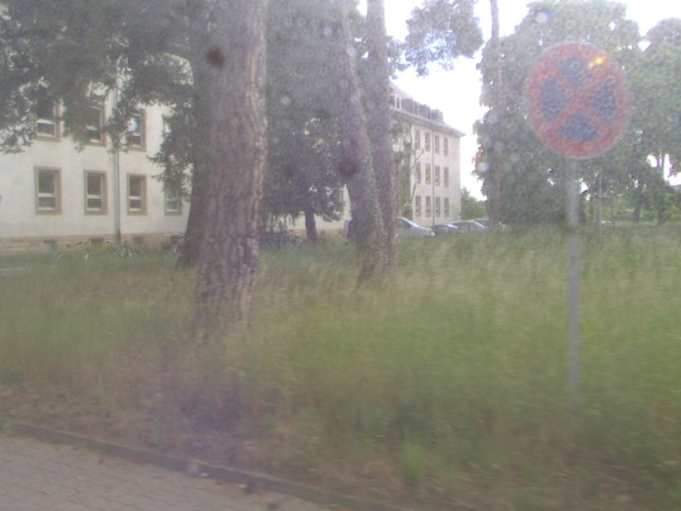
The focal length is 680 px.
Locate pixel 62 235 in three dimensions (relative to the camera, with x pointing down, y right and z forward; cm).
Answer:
(-98, -1383, 3269)

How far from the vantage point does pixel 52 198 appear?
33.4 meters

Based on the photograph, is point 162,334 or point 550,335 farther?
point 162,334

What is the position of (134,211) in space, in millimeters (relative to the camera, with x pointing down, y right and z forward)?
(-2371, -11496, 36938)

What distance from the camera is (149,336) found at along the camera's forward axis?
18.1ft

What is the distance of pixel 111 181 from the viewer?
116 feet

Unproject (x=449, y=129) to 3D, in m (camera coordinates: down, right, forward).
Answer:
(-14.21, 12.80, 80.00)

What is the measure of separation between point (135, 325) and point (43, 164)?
2885 cm

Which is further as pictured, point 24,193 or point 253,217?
point 24,193

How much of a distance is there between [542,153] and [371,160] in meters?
37.1

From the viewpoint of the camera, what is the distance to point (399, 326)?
442 centimetres

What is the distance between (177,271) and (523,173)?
33.3 meters

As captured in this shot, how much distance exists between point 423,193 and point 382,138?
6363 centimetres

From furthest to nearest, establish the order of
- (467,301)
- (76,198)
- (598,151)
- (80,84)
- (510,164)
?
(510,164) → (76,198) → (80,84) → (467,301) → (598,151)

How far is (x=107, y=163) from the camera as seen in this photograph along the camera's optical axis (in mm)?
35173

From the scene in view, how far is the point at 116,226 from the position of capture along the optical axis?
35.8m

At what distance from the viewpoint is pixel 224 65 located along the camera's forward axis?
5975 mm

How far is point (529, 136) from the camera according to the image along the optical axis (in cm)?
4777

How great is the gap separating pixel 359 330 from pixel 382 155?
24.7 ft

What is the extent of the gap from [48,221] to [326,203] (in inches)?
544

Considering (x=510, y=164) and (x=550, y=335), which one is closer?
(x=550, y=335)

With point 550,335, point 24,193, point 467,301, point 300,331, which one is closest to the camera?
point 550,335

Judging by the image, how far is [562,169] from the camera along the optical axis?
145 feet
